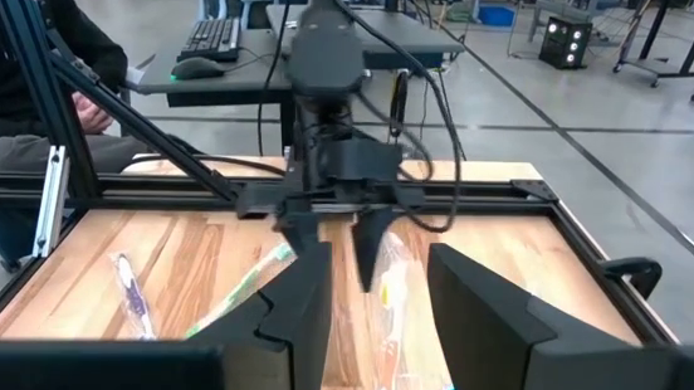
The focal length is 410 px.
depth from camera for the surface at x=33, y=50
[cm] about 48.7cm
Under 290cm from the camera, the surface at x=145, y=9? no
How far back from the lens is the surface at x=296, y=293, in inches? about 2.9in
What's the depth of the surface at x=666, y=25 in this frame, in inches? about 206.4in
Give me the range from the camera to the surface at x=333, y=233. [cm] about 60.1cm
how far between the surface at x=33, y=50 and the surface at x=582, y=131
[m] about 3.589m
